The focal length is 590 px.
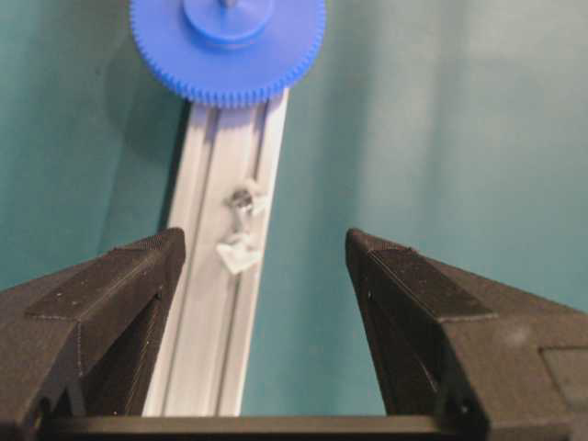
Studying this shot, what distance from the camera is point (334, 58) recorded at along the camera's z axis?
1.386 feet

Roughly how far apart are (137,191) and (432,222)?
0.652 feet

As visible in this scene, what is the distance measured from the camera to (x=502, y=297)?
10.5cm

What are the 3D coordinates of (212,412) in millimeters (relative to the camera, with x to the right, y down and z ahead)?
(-41, 113, 337)

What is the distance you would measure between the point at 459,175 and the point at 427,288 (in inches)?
12.34

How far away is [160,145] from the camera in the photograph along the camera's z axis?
0.395 meters

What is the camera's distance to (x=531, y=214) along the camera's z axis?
40.2 centimetres

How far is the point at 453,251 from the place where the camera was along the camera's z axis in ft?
1.284

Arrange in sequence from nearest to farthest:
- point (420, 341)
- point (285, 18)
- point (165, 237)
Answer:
1. point (420, 341)
2. point (165, 237)
3. point (285, 18)

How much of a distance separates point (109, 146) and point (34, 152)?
4.9cm

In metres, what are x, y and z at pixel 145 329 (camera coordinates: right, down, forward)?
(-0.032, 0.026, 0.136)

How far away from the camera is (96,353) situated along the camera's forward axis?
0.323ft

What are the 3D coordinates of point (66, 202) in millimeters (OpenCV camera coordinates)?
(-141, -9, 381)

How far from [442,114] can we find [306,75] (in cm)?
10.1

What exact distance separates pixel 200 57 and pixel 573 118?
272mm

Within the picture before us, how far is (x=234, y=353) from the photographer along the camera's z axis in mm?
341

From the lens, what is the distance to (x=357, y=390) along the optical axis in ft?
1.206

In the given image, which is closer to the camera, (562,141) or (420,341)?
(420,341)

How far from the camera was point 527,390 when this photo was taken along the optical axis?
8.2 cm

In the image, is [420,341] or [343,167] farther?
[343,167]

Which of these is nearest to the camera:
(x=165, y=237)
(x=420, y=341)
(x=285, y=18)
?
(x=420, y=341)

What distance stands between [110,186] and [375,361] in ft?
0.940
